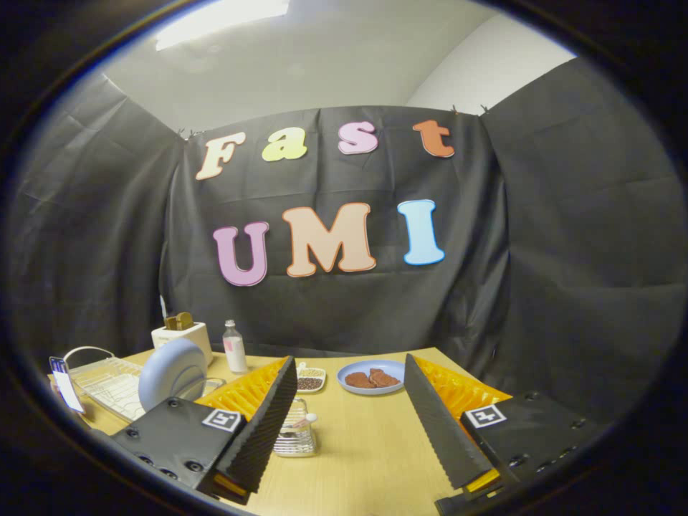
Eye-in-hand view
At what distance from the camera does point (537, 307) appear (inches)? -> 25.3 in
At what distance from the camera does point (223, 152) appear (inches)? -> 42.1 in
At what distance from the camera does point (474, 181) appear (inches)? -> 35.5 in
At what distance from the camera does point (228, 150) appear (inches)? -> 42.1 in
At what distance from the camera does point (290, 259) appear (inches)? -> 37.8 in
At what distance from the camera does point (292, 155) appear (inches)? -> 41.1 in
